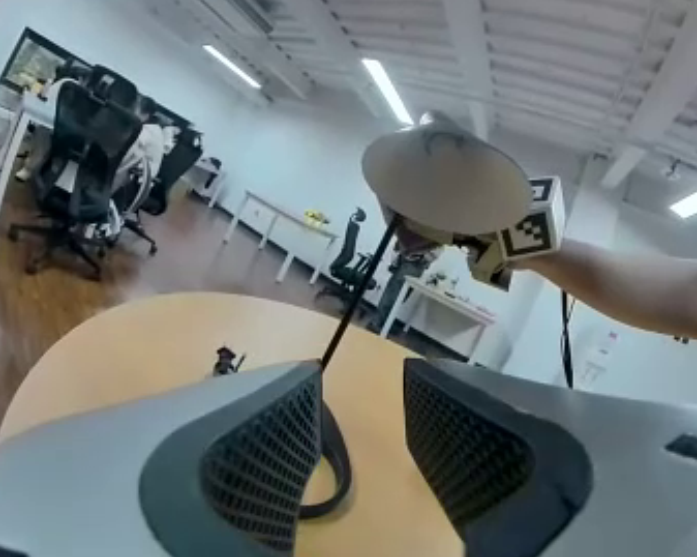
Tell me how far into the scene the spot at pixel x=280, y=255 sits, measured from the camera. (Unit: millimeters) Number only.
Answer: 4569
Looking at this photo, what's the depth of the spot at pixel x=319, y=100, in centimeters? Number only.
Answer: 448.8
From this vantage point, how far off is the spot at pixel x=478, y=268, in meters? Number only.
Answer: 0.394
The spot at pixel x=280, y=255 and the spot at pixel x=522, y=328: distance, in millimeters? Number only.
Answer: 3335
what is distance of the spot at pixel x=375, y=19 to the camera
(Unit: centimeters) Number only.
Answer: 236.4
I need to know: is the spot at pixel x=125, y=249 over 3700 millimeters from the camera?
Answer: No
